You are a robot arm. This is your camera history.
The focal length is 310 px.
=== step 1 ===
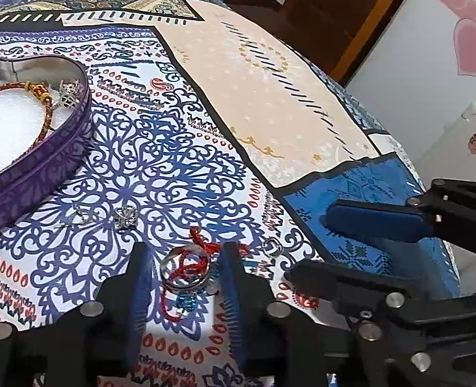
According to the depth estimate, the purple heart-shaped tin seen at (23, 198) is 10.5 cm from the camera.
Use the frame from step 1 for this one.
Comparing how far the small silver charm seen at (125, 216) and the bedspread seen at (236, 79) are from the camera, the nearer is the small silver charm.
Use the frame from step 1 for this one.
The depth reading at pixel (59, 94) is 12.4 cm.
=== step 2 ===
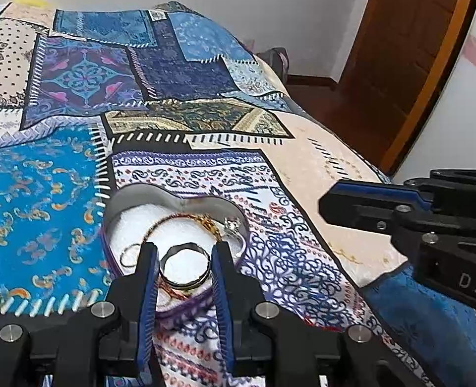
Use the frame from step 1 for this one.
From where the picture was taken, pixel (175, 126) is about 17.9 cm away.
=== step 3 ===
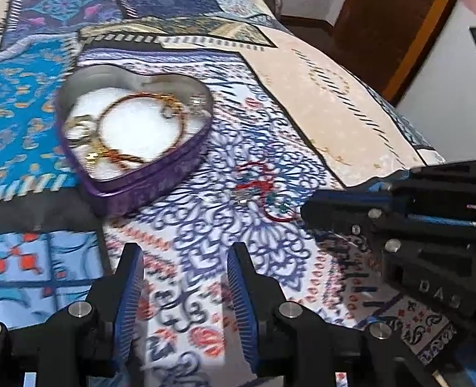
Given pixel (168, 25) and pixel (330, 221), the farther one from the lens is pixel (168, 25).
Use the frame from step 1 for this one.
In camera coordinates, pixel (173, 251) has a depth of 13.0 cm.
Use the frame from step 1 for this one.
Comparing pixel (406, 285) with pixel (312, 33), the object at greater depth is pixel (312, 33).
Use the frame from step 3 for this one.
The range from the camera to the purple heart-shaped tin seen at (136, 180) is 14.2 cm.
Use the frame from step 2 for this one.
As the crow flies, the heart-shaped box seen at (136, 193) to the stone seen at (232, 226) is 7.3 cm.
